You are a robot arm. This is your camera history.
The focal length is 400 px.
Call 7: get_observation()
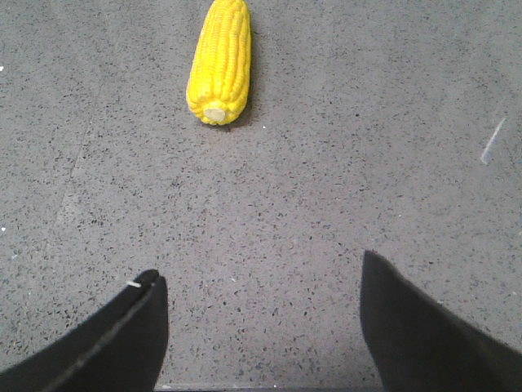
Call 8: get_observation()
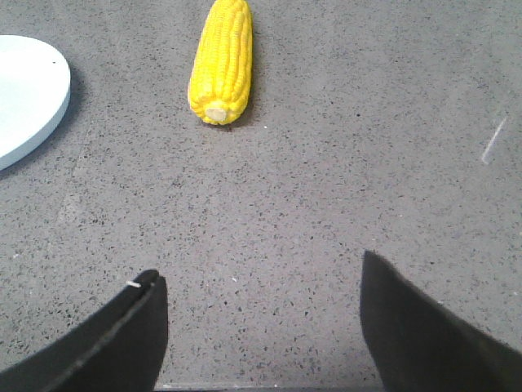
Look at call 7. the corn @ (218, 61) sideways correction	Left by 0.038 m
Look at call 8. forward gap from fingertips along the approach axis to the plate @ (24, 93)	0.285 m
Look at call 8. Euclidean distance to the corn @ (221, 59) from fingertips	0.261 m
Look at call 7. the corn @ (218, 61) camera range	0.334 m
